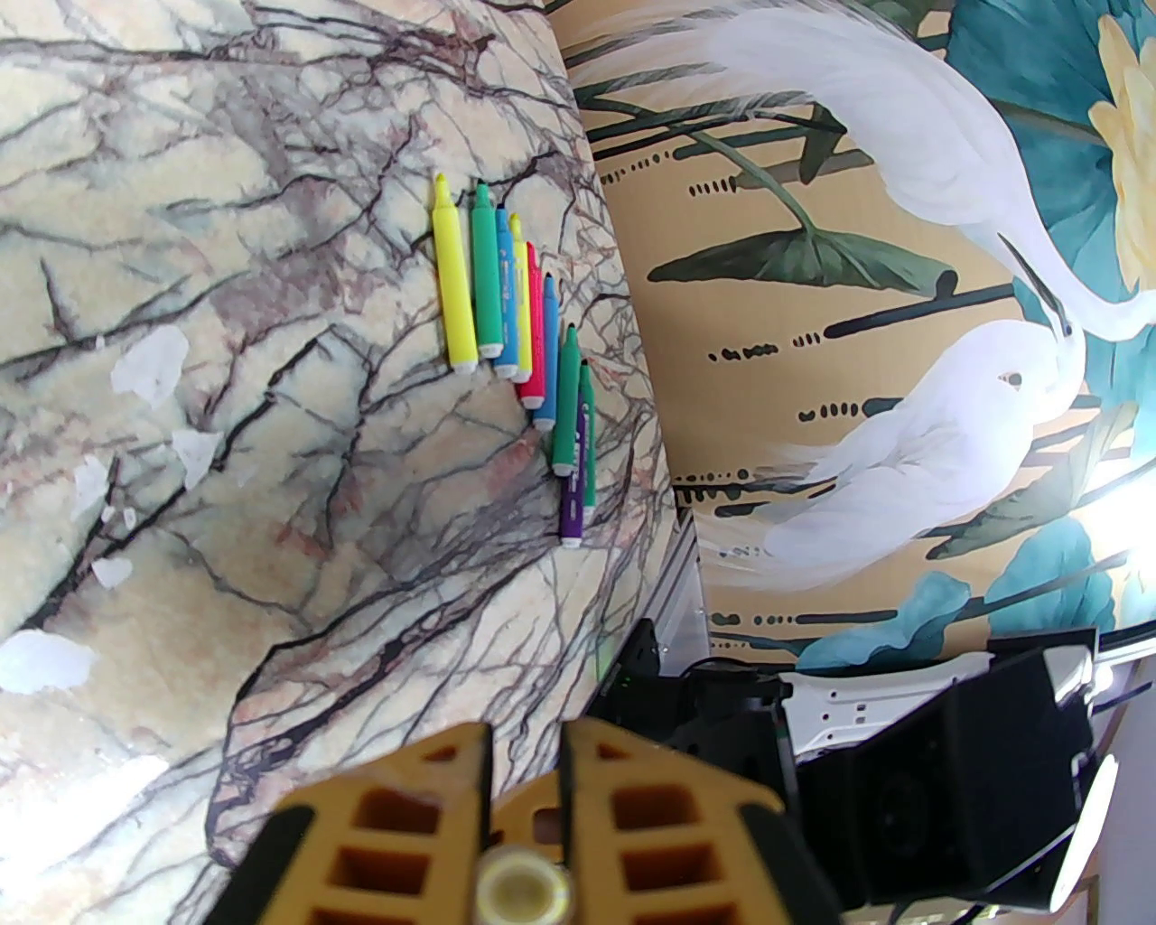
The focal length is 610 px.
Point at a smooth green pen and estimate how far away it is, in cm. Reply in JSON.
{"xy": [583, 374], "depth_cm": 47.1}
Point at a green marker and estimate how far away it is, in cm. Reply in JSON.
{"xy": [564, 461], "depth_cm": 42.4}
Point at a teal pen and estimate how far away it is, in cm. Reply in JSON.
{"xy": [508, 361], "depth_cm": 37.1}
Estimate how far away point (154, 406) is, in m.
0.184
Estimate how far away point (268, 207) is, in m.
0.234
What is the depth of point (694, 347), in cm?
66.8
